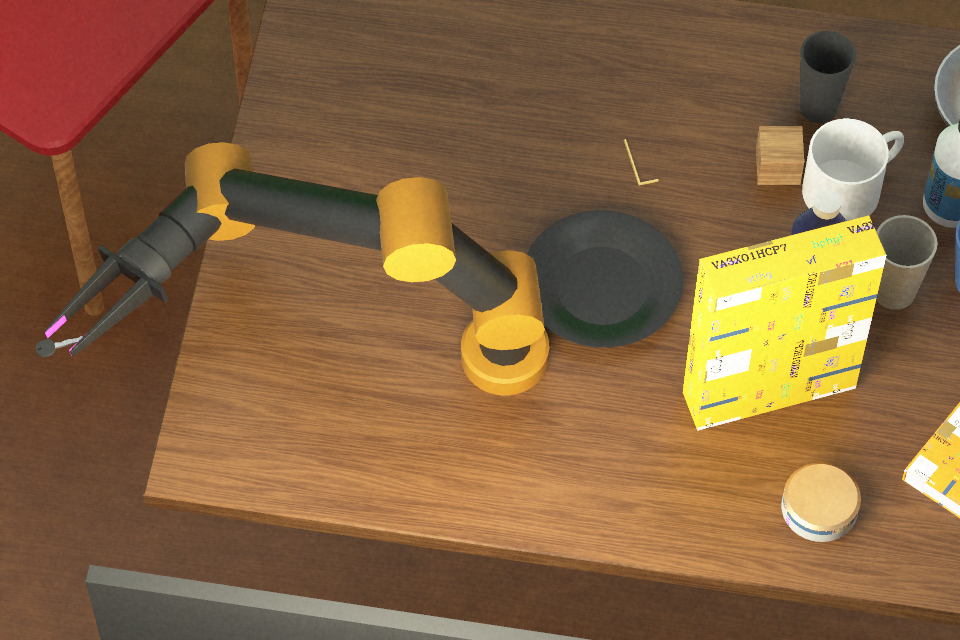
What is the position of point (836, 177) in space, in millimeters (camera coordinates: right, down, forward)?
(422, -169, 3485)

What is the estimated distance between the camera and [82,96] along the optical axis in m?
4.01

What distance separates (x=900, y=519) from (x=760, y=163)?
0.47m

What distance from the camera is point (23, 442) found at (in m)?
4.26

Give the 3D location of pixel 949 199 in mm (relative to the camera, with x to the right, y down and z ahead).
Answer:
(544, -140, 3407)

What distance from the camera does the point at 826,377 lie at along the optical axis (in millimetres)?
3298

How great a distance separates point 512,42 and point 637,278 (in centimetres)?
36.8

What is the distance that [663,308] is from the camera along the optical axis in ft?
11.09

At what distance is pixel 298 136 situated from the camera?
3.52 meters

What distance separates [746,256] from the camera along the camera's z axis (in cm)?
309.3

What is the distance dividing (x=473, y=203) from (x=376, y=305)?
17.9 cm

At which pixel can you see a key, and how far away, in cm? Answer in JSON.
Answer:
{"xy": [50, 346], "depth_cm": 322.7}

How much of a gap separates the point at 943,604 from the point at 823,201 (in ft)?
1.51

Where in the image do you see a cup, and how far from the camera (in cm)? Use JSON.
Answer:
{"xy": [824, 74], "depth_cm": 343.0}

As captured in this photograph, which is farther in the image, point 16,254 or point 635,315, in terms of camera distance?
point 16,254

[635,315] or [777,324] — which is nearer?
[777,324]

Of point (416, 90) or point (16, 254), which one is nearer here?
point (416, 90)

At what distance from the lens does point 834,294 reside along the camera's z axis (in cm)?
313.6

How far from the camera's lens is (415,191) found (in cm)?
308.6
